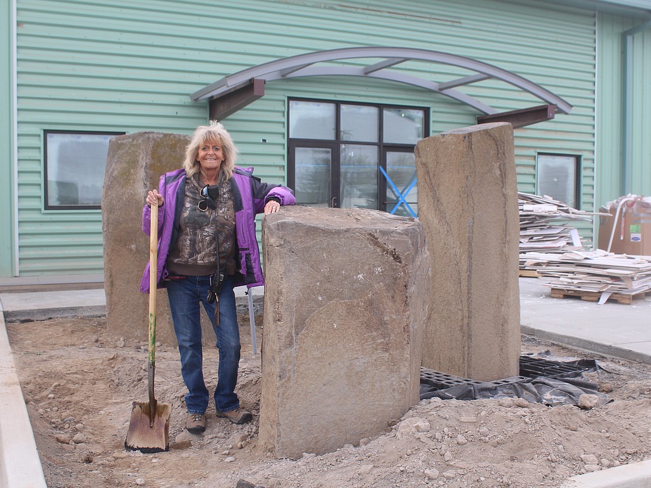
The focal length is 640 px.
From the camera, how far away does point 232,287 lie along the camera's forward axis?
3.92 metres

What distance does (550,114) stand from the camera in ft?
37.2

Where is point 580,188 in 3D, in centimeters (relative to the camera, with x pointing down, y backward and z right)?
(-121, -1363, 551)

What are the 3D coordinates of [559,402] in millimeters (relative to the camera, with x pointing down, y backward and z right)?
(967, -3848, 1429)

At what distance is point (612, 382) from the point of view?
4.48 m

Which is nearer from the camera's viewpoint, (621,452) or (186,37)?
(621,452)

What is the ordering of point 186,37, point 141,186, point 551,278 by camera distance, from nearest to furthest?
point 141,186 → point 551,278 → point 186,37

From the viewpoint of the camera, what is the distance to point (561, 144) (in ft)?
44.2

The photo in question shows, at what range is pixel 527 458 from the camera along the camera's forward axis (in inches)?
113

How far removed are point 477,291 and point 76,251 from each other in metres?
7.38

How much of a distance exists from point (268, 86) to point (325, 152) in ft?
5.00

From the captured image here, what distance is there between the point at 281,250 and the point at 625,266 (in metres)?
5.93

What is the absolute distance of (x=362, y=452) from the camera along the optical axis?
10.0ft

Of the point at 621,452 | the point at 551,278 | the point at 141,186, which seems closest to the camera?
the point at 621,452

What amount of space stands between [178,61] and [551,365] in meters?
7.86

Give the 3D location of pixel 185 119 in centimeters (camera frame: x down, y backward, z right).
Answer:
(-203, -1039, -228)

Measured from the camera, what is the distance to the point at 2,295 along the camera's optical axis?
320 inches

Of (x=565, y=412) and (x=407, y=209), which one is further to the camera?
(x=407, y=209)

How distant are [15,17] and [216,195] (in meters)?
7.34

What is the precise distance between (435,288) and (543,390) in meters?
0.98

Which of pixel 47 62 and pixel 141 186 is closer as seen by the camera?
pixel 141 186

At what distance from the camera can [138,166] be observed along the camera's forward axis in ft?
18.8

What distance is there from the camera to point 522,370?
4.67 m
